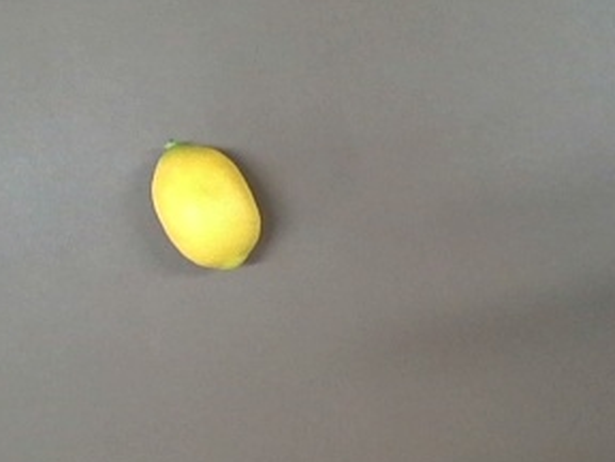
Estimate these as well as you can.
Width across the lemon, please. No need to be exact. Tell me briefly. -> Just about 6cm.
I'm curious how long the lemon is. No need to be exact. Tell me briefly. -> Best guess, 9cm.
